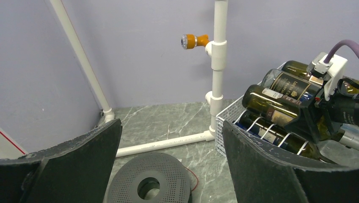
Question: I want to know the distance between the gripper fingertips and the spool at (148, 182). Answer in centimetres. Leave out the unit.
Answer: 37.3

